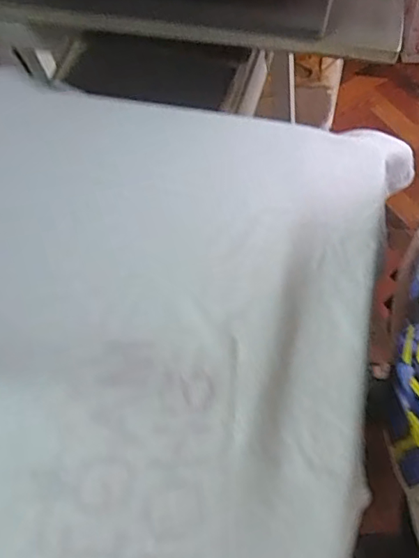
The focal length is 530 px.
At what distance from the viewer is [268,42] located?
602mm

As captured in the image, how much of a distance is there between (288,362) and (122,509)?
0.468ft

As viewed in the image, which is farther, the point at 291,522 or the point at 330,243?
the point at 330,243

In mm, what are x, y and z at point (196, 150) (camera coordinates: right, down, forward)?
(-10, -129, 511)

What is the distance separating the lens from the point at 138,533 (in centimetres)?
38.9

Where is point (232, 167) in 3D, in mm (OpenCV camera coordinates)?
(24, -111, 501)

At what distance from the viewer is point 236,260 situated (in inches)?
18.22

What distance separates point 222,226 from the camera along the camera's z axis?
47.8 cm

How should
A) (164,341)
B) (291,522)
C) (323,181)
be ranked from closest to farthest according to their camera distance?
(291,522), (164,341), (323,181)

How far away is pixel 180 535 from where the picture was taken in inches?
15.18

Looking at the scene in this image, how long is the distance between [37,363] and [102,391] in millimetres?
57

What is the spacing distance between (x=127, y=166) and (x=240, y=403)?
0.239 m

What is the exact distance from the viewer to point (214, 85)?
2.382ft

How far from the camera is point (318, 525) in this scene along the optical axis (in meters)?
0.383

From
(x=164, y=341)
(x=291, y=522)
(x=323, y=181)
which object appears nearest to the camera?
(x=291, y=522)

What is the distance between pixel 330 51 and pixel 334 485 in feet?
1.521

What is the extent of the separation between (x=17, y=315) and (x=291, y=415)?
229 millimetres

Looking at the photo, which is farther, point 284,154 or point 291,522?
point 284,154

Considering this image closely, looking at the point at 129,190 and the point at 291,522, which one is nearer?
the point at 291,522

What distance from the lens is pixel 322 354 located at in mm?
425

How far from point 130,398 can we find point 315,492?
0.145 meters

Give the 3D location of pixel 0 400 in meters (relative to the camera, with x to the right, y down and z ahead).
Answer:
(-0.143, 0.078, 0.439)

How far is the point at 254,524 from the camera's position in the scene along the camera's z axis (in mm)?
385
